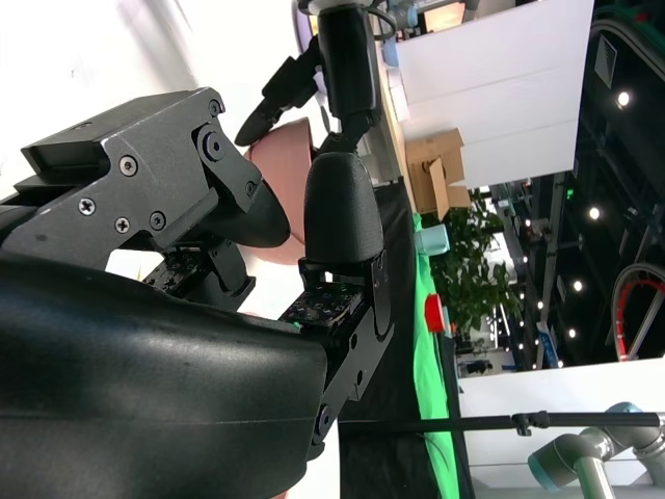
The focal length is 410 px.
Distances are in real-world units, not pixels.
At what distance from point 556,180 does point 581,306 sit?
139.7cm

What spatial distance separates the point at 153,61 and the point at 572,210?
192.09 inches

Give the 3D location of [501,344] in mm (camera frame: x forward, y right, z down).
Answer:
(4677, 1902, 1061)

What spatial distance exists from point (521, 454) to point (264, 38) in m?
1.989

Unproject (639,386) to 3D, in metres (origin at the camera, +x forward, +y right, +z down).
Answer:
(1.873, 1.408, 0.621)

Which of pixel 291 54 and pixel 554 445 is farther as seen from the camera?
pixel 554 445

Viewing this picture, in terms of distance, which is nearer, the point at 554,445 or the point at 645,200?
the point at 554,445

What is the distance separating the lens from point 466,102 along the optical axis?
225.6 cm

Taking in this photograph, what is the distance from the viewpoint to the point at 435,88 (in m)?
2.200

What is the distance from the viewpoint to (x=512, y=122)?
2.346m

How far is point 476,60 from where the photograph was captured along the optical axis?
6.916 ft

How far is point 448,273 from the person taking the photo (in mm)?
3767

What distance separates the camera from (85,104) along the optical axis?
0.230 metres

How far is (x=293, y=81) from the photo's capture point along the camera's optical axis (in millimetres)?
332

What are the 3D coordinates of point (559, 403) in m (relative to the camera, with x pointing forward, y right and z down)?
(1.853, 1.024, 0.694)

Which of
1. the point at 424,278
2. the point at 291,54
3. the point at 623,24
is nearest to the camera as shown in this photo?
the point at 291,54

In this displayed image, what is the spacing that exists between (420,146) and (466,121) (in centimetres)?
31.9

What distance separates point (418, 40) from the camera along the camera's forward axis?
6.673 feet

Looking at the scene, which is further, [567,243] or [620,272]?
[567,243]

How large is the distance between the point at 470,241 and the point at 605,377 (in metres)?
2.293

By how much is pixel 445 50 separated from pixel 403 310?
1.589 meters

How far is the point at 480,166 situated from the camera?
2.548 metres

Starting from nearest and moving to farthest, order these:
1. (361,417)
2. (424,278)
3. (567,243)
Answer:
(361,417)
(424,278)
(567,243)
